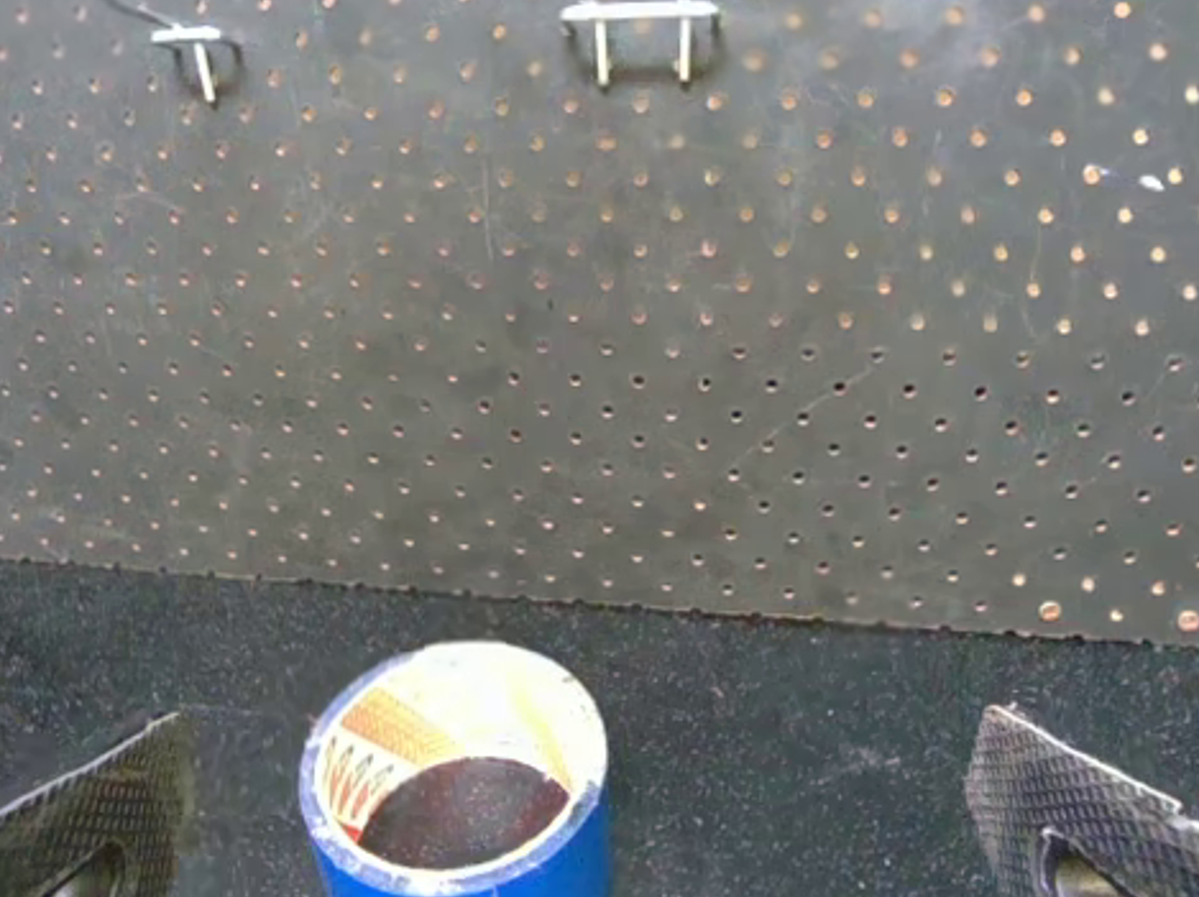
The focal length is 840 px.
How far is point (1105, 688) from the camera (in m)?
0.309
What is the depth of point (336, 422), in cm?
36.0
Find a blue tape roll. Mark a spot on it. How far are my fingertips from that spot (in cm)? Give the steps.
Where the fingertips would meet: pixel (586, 722), depth: about 9.9 cm
Blue tape roll: pixel (545, 877), depth: about 20.9 cm
Ahead = object depth - fingertip depth = 20.9 - 9.9 = 11.0 cm
Right of the fingertips: about -1.0 cm
Down from the fingertips: about 7.3 cm
Straight-line distance = sqrt(ahead^2 + right^2 + down^2) = sqrt(11.0^2 + (-1.0)^2 + 7.3^2) = 13.2 cm
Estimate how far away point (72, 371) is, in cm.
37.6
